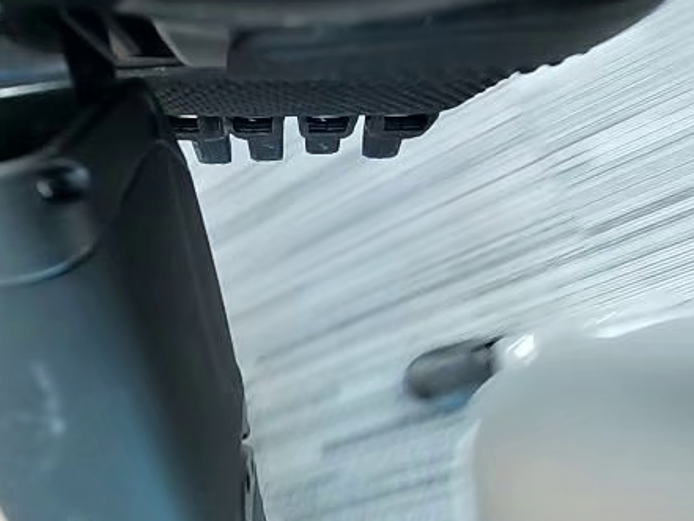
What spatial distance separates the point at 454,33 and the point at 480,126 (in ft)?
2.030

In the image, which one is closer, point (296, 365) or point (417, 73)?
point (417, 73)

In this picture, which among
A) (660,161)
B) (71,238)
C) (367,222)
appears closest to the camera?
(71,238)

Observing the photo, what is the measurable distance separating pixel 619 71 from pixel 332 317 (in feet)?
1.508

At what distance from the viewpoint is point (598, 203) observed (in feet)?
1.891

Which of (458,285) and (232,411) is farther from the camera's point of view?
(458,285)

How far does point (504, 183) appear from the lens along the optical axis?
2.017 feet

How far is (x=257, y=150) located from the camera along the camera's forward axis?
12.4cm

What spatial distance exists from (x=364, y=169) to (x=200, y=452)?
643 mm

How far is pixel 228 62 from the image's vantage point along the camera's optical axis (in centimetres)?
5.9

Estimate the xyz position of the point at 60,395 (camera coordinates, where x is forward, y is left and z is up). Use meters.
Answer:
(0.048, 0.031, -0.015)

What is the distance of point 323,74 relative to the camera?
63 millimetres

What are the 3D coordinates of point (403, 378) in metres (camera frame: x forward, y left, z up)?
(0.618, -0.071, -0.152)

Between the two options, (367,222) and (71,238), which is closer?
(71,238)

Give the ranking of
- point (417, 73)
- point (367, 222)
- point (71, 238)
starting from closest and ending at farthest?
1. point (71, 238)
2. point (417, 73)
3. point (367, 222)

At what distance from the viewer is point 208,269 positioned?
0.066 metres

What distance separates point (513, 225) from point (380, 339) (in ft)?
0.720

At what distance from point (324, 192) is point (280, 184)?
3.08 inches

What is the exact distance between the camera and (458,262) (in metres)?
0.618

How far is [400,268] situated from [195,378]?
59.1 cm

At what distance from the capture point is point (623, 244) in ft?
1.839

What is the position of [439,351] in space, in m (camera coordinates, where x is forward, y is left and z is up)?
(0.605, -0.114, -0.114)

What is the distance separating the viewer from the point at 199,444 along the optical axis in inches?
2.39
